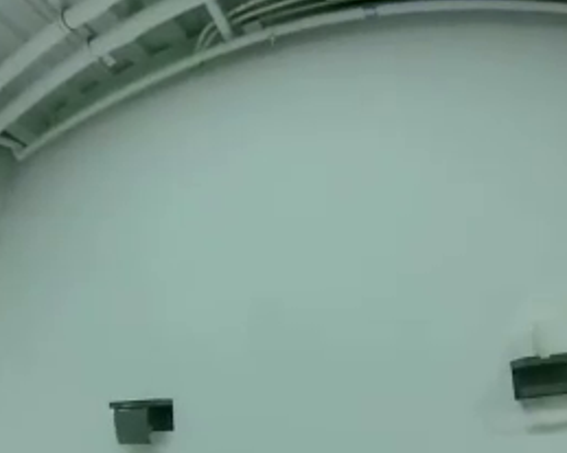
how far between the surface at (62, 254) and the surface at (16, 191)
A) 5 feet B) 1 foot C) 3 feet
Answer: C
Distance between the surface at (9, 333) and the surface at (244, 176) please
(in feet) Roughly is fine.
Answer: 4 feet
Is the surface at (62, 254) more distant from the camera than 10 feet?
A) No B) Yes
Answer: A
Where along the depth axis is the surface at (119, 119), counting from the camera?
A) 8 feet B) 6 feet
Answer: B
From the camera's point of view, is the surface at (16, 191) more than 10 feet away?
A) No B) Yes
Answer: A
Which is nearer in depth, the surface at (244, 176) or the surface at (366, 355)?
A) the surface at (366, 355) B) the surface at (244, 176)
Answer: A
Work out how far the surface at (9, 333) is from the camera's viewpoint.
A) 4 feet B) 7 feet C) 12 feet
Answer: A
